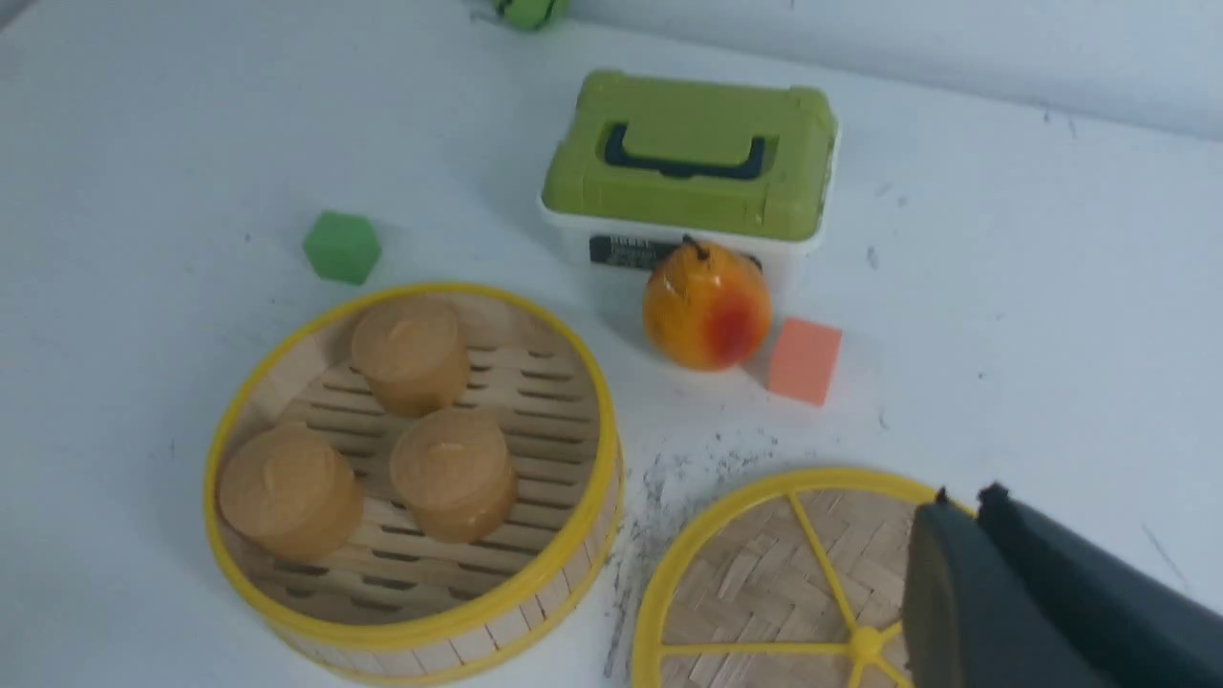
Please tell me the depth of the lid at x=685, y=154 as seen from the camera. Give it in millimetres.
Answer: ~573 millimetres.
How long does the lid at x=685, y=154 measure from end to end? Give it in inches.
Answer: ~7.0 inches.
